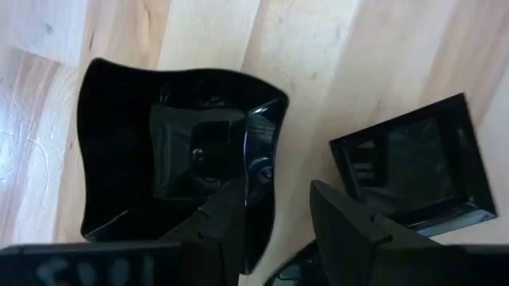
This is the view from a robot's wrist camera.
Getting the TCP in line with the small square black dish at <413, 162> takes 2.7 in right and 0.2 in up.
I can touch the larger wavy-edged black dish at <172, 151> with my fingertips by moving 2.0 in left, 0.4 in up and 0.8 in forward.
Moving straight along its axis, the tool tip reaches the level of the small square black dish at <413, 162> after 0.8 in.
